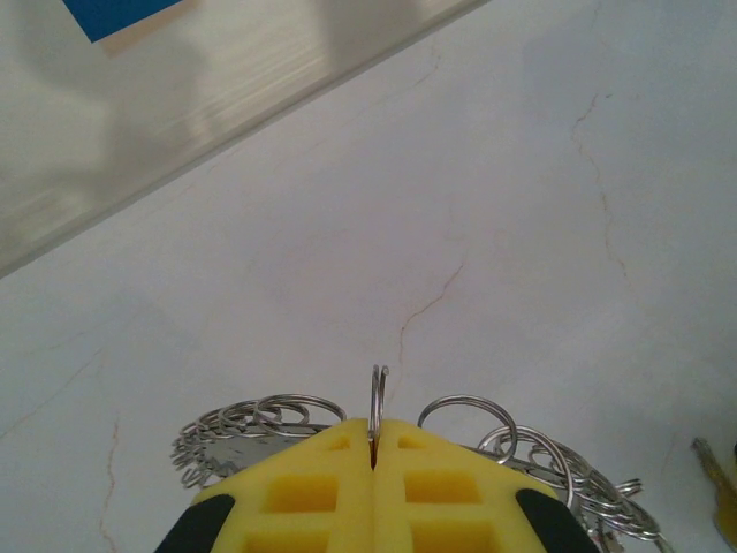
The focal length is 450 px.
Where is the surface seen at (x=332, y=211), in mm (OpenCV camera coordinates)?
(-32, -56, 391)

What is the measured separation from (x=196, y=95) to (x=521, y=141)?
322 millimetres

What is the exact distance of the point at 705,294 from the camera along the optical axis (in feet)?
0.938

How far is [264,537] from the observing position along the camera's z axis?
5.9 cm

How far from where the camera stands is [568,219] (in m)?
0.340

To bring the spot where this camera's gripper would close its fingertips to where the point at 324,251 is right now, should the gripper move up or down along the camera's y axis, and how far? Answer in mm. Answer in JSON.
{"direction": "up", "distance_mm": 54}

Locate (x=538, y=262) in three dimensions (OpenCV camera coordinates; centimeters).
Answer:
(12.1, -1.0, 32.4)

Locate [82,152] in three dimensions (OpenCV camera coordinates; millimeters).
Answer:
(-275, -118, 429)

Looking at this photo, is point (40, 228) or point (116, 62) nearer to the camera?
point (116, 62)

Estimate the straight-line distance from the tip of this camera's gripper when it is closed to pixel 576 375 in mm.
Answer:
219

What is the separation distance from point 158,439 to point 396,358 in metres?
0.167

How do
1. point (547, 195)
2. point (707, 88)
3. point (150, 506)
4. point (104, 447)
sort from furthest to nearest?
1. point (707, 88)
2. point (547, 195)
3. point (104, 447)
4. point (150, 506)

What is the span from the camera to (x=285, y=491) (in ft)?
0.236

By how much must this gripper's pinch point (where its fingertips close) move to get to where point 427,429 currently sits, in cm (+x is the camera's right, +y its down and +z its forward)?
(3.4, 5.7, 17.7)

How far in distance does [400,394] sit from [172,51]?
377 millimetres

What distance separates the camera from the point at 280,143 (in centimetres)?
46.1

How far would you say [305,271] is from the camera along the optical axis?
35.8 centimetres

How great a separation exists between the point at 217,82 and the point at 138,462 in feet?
1.188

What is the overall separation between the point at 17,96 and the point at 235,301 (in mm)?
258

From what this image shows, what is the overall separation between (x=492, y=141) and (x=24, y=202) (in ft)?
1.450

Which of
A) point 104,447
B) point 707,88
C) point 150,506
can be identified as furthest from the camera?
point 707,88

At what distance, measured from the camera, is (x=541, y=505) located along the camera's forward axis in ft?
0.199

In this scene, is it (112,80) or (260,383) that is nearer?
(260,383)

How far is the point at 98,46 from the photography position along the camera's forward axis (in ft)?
1.274

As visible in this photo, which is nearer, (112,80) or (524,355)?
(524,355)

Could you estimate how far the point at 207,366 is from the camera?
0.324 m

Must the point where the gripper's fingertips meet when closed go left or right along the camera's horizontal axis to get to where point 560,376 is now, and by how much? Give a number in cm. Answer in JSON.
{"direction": "right", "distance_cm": 11.4}
